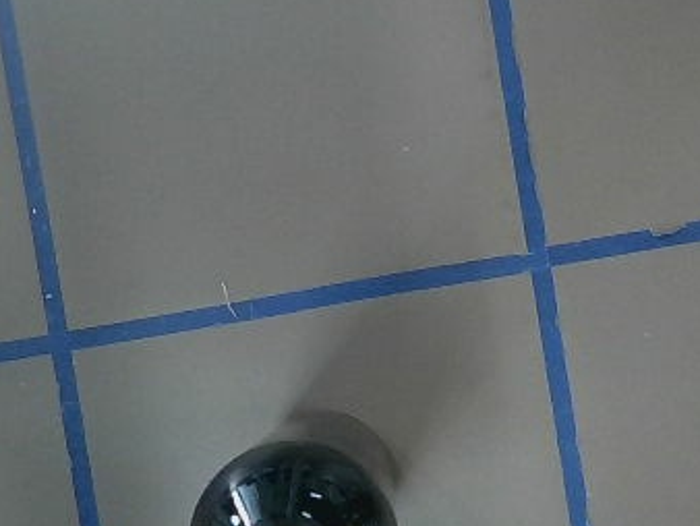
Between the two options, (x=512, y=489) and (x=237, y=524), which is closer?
(x=237, y=524)

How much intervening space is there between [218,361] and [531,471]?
16.3 cm

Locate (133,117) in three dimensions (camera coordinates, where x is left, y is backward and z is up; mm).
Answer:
(108, -483, 72)

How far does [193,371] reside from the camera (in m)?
0.474

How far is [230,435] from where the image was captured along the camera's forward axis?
1.547 ft

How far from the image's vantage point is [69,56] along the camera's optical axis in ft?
1.597

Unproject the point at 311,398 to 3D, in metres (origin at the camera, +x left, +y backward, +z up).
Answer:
(0.019, -0.470, -0.067)

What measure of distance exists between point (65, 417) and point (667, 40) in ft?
1.143

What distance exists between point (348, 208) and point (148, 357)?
0.125m

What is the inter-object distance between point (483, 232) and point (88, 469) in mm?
230

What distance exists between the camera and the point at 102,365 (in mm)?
477

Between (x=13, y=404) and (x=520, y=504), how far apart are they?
259 millimetres

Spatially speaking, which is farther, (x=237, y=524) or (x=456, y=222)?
(x=456, y=222)

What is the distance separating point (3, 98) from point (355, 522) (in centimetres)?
30.2

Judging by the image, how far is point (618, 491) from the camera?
0.459 meters

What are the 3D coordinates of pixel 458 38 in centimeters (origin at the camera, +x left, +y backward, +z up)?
(-5.3, -47.6, 10.8)

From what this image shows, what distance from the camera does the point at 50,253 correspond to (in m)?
0.482

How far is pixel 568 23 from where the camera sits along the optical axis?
0.473 metres

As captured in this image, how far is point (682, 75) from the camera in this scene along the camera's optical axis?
469 millimetres

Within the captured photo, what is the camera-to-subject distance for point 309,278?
18.64 inches
